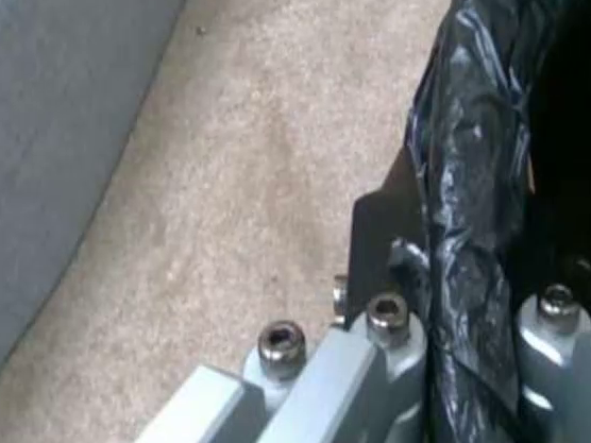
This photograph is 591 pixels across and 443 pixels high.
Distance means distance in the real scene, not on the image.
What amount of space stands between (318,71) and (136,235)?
8.35 inches

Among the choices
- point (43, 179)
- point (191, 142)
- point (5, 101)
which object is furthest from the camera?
point (191, 142)

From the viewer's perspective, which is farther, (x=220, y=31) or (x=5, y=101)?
(x=220, y=31)

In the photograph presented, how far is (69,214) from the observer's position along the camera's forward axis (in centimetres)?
50.9

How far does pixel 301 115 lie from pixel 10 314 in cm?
28.6

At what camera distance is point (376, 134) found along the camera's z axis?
477 millimetres

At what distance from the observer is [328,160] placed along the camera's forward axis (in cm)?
48.2

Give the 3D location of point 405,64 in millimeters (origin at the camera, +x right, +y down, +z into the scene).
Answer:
(109, -117, 501)

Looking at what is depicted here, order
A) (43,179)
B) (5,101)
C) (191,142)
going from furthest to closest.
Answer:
(191,142)
(43,179)
(5,101)

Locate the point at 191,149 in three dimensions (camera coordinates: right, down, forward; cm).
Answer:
(-10.1, -5.5, 53.5)

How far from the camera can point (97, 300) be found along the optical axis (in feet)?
1.625

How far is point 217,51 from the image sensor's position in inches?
22.95

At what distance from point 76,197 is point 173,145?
96mm

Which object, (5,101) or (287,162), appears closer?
(5,101)

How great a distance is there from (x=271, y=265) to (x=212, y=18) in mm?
264

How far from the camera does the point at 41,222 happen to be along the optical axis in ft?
1.589

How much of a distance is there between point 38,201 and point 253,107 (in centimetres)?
19.9

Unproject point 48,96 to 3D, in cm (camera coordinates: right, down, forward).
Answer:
(-20.5, -8.0, 46.2)

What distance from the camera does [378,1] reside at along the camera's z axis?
54.6 cm

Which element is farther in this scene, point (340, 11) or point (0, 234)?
point (340, 11)

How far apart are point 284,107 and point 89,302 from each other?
0.732 ft

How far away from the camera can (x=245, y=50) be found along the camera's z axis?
571 mm

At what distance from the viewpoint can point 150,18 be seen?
57.0cm
